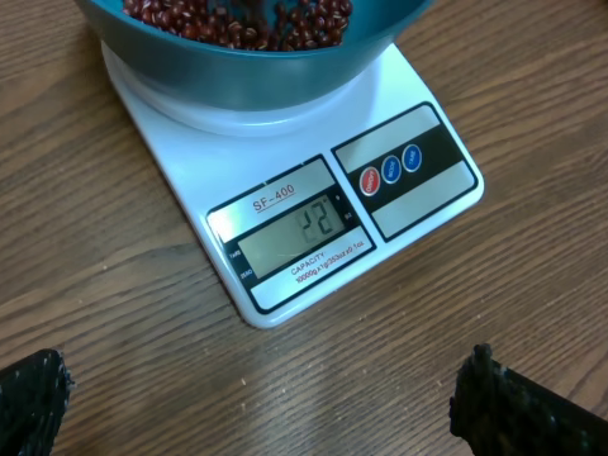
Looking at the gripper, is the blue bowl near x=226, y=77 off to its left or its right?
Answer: The answer is left.
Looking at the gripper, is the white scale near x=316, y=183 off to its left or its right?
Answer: The answer is right.
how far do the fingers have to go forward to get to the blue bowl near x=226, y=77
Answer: About 8.1 centimeters, forward only.
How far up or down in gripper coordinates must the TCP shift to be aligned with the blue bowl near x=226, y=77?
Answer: Go 5.6 centimeters up.
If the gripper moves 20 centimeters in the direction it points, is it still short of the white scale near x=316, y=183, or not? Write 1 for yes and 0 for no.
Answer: 0
